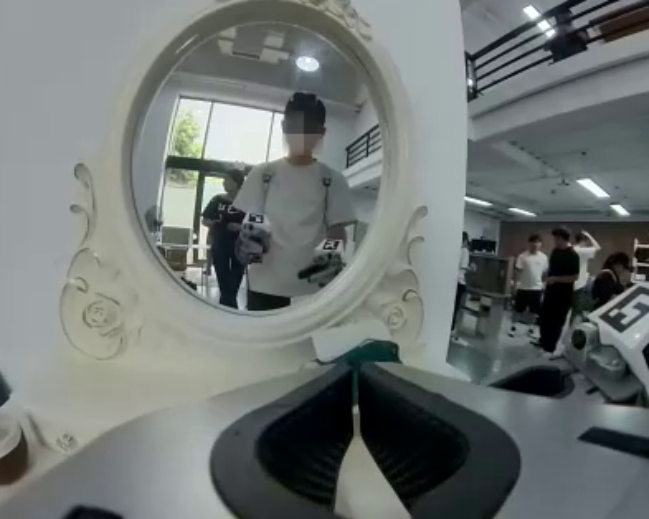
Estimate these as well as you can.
**hey which is further back, the surface at (479,319) or the surface at (421,324)
[A] the surface at (421,324)
[B] the surface at (479,319)**
B

**How much extra distance from the camera does the surface at (542,63) have compared with the surface at (326,136)?
[A] 1.28 m
[B] 2.51 m**
A

**For this image, determine the depth of the surface at (423,149).
[A] 0.47 m
[B] 0.90 m**
A

**What's the z-distance of the surface at (398,303) from the camera?
[A] 0.94 m
[B] 0.47 m
[C] 0.24 m**
B

**Compute the depth of the surface at (324,266) in camera coordinates.
[A] 0.45 m
[B] 0.98 m**
A

**what is distance between the surface at (421,324) and the surface at (398,303)
[A] 0.06 m
[B] 0.08 m
[C] 0.12 m
[D] 0.18 m**
B

**Straight-line distance, the surface at (479,319) to the surface at (423,149)?
[A] 2.79 m
[B] 3.98 m**
B

**Next, the distance between the surface at (324,266) and the surface at (542,63).
[A] 3.53 m
[B] 2.07 m
[C] 10.29 m
[D] 6.03 m**
A

